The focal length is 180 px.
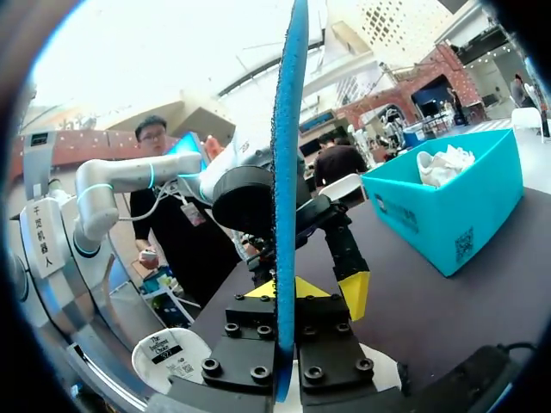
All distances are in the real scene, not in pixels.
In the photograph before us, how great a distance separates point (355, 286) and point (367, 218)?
0.494 metres

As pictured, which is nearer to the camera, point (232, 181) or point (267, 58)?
point (232, 181)

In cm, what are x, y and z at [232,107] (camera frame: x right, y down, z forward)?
(-226.9, -417.2, 620.1)

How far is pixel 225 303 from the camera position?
49.9 cm

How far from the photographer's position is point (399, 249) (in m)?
0.319

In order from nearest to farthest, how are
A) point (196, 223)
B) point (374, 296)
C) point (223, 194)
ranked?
1. point (223, 194)
2. point (374, 296)
3. point (196, 223)

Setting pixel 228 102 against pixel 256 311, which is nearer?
pixel 256 311

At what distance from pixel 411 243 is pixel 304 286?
31.3cm

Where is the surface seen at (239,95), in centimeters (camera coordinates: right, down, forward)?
(-194.7, -467.0, 600.1)

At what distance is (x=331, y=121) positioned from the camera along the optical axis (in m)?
6.237

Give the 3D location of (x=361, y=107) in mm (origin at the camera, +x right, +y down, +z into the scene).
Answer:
(2665, -3824, 5462)

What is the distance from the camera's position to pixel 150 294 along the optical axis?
1.555m

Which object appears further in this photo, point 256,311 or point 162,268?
point 162,268

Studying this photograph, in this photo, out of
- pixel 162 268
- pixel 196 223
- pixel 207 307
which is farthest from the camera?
pixel 162 268

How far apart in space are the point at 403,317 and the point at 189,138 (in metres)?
1.720

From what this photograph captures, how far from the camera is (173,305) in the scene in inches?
60.62

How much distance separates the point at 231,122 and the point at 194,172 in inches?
250.28

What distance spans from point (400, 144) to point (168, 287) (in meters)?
5.497

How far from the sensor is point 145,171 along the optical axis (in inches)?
18.01

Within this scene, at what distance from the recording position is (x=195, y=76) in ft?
13.574

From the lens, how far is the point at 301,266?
50.7 cm

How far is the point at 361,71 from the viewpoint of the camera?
495.0 centimetres

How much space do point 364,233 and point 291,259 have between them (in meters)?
0.473
